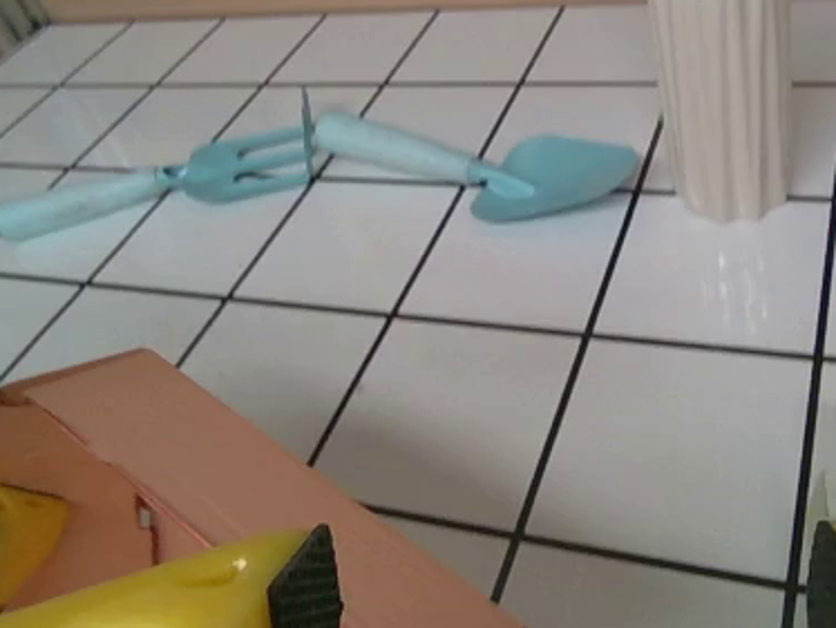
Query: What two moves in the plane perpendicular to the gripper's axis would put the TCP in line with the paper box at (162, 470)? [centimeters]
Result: It's 10.2 centimeters to the left and 7.9 centimeters down.
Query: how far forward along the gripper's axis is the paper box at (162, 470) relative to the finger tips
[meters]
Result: 0.107 meters.
